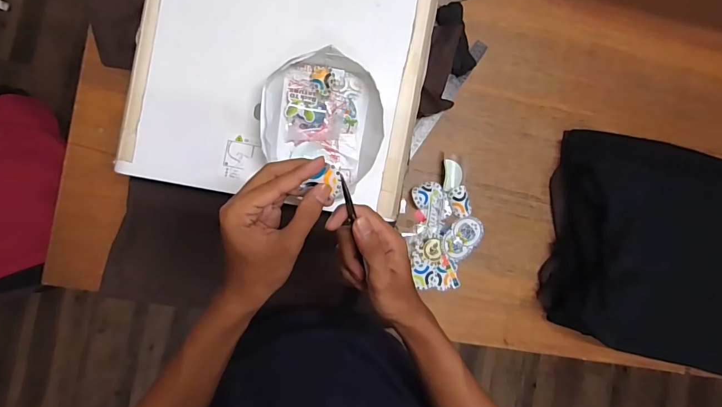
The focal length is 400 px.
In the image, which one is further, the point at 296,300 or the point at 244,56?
the point at 296,300

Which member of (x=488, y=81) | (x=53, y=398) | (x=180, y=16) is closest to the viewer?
(x=180, y=16)

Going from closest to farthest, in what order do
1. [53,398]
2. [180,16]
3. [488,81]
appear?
[180,16]
[488,81]
[53,398]

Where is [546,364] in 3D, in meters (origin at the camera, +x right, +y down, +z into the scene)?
(0.740, 0.642, 1.611)

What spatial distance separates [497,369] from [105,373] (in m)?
1.488

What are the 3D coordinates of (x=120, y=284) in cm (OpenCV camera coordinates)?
(-41.5, 14.0, 67.0)

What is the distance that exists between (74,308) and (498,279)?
1451 mm

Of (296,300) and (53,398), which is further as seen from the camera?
(53,398)

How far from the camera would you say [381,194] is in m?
0.576

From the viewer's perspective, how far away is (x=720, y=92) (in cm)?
82.8

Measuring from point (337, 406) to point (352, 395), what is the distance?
2.3 cm

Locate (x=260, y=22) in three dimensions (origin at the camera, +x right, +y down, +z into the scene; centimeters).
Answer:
(-14.3, -25.6, 55.4)

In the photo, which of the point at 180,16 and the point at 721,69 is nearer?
the point at 180,16

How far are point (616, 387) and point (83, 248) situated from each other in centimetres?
193.2

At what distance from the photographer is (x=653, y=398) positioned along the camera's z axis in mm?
1690

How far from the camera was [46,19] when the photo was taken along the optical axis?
1422 millimetres

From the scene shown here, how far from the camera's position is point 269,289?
35.7 centimetres

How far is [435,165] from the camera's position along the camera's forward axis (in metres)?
0.752

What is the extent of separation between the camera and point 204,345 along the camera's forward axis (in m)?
0.352

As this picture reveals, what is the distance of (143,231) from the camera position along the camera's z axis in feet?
2.102

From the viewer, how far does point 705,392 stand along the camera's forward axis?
171.1 centimetres

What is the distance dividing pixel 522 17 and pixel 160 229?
76.8cm

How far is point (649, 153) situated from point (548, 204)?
264 mm
